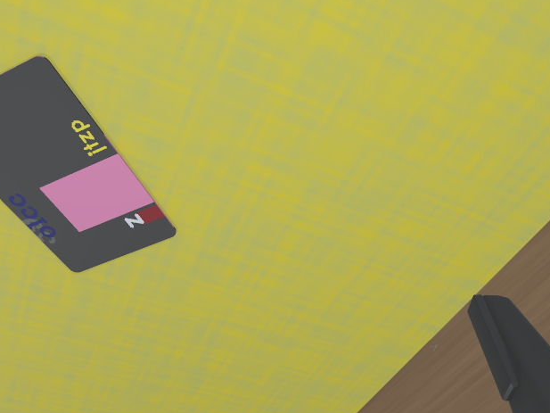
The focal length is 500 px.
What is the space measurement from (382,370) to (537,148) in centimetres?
14.6

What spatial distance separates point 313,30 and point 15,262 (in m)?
0.161

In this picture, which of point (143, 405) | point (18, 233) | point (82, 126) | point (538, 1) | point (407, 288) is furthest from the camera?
point (143, 405)

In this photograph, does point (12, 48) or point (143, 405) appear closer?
point (12, 48)

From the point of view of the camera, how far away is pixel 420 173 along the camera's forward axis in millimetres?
197

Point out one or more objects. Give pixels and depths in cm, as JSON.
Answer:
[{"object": "card", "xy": [64, 170], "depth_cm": 19.0}]

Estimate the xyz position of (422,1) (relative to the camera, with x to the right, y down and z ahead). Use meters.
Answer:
(0.046, -0.064, 0.157)

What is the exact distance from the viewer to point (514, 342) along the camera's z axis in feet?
0.297

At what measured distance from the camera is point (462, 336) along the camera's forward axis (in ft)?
0.866

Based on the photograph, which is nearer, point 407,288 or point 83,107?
point 83,107

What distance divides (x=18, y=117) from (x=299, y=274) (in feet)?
0.429

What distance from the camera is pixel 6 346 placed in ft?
0.833

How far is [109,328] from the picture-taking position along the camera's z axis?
0.248 m

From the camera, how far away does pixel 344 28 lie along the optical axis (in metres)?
0.162

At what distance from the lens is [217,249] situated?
0.218 metres

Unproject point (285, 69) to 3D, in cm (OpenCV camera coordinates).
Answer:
(0.4, -4.6, 16.9)

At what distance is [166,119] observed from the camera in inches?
7.06

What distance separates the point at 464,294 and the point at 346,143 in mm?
106
